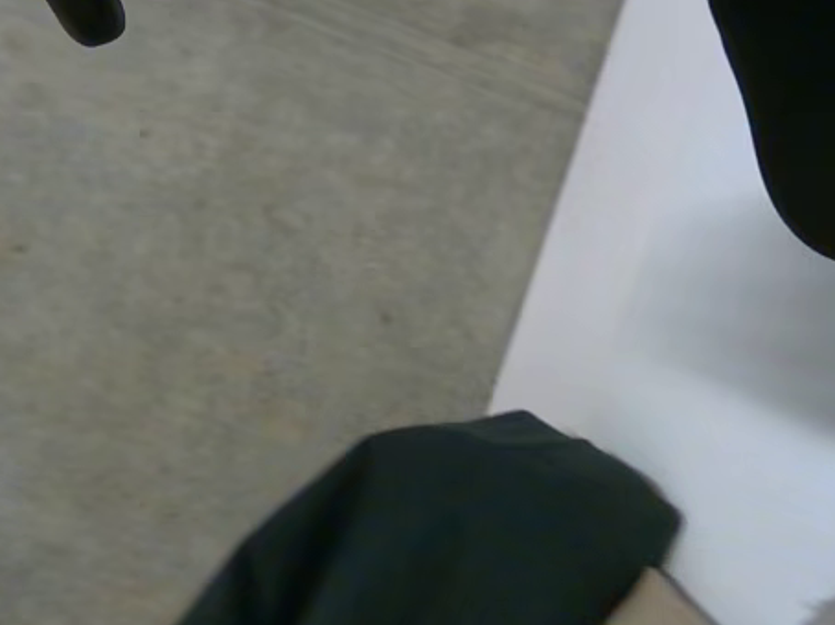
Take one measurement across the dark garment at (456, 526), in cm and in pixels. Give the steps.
Physical size: about 17.1 cm
Opposite edges: (263, 526), (677, 526)
Size in pixels = 677 - 263 = 414 px
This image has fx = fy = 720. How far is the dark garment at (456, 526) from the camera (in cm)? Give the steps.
Distance from the camera = focal length * physical size / size in pixels = 720 * 17.1 / 414 = 29.7 cm
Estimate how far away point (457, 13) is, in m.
0.565
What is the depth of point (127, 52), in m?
0.536
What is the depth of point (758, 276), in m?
0.295
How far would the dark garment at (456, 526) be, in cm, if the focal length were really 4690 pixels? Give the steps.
Distance from the camera = focal length * physical size / size in pixels = 4690 * 17.1 / 414 = 193.7 cm
